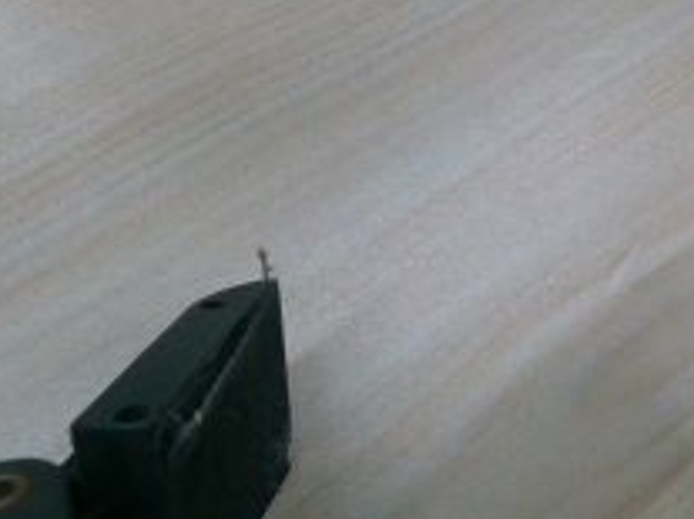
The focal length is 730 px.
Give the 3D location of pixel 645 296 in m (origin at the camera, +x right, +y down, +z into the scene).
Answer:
(0.052, 0.006, 0.119)

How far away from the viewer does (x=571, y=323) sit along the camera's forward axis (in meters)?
0.118

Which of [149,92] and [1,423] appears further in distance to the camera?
[149,92]

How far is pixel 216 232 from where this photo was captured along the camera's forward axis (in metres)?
0.127

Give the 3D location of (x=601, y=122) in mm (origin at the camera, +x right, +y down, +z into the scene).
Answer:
(48, -26, 133)

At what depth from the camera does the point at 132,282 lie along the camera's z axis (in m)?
0.124

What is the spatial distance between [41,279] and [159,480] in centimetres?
6.8

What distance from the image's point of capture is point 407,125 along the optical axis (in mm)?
134

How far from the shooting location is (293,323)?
0.396ft

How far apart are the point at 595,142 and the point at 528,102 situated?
0.58 inches

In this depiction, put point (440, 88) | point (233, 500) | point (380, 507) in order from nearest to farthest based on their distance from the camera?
1. point (233, 500)
2. point (380, 507)
3. point (440, 88)

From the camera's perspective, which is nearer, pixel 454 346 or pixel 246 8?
pixel 454 346

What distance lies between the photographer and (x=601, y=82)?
13.6cm

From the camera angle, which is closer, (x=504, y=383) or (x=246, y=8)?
(x=504, y=383)

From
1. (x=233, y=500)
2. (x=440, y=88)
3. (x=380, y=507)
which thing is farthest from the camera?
(x=440, y=88)

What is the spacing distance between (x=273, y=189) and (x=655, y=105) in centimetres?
7.4

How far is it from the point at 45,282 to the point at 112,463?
0.065m

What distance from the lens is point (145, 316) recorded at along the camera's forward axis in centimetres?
12.2

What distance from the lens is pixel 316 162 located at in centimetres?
13.1

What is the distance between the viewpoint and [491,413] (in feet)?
0.372

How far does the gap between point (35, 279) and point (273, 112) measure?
0.048m

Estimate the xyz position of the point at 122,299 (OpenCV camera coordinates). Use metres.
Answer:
(-0.035, 0.006, 0.123)
